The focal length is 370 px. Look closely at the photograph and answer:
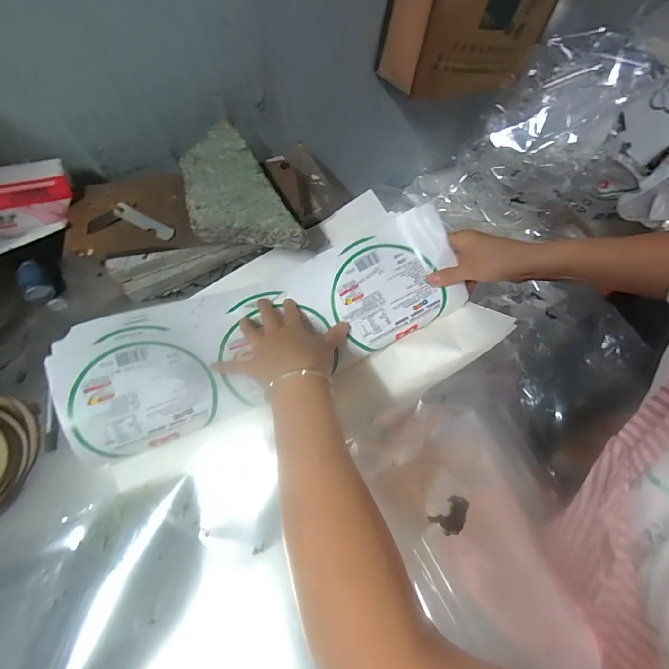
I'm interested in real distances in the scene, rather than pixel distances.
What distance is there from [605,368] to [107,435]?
1035mm

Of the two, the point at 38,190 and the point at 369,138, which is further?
the point at 369,138

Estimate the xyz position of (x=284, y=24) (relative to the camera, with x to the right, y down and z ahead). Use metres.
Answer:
(-0.072, -0.445, 0.525)

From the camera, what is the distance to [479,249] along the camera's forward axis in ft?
1.408

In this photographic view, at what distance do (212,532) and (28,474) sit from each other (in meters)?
0.237

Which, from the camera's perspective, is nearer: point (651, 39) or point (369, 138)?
point (369, 138)

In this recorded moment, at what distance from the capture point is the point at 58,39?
0.452 metres

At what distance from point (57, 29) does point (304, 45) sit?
12.56 inches

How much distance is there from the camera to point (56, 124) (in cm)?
48.3

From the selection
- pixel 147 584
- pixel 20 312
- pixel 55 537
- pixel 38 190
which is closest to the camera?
pixel 147 584

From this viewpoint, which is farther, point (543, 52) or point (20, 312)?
point (543, 52)

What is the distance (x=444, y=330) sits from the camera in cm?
48.2

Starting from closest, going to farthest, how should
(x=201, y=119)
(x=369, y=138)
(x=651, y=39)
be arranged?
(x=201, y=119), (x=369, y=138), (x=651, y=39)

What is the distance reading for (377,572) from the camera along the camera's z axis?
207 millimetres

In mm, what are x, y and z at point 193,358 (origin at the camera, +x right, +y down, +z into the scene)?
(-169, 29, 437)

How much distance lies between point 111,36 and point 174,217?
0.237 meters

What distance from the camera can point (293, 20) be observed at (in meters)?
0.518

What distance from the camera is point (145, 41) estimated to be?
0.484 metres

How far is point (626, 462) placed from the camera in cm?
25.5

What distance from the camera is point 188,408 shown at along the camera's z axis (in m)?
0.414

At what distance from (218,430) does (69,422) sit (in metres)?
0.151

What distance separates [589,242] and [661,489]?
0.876 ft

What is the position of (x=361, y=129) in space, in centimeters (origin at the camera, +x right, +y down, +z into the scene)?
(5.2, -39.9, 71.4)
